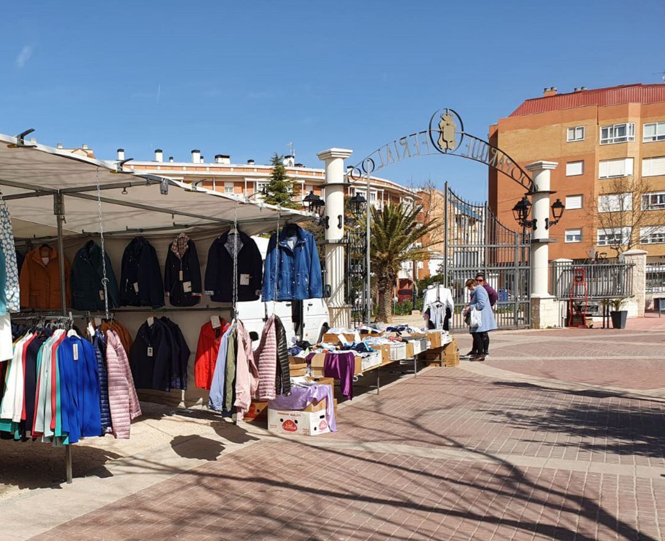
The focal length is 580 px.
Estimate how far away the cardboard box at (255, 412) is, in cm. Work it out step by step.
Edge pixels: (243, 415), (266, 415)
Physical size ≈ 29.6 cm
Size in the image = 266 − 243 = 23 px
Depth = focal length × physical size / size in the image = 580 × 29.6 / 23 = 746.4 cm
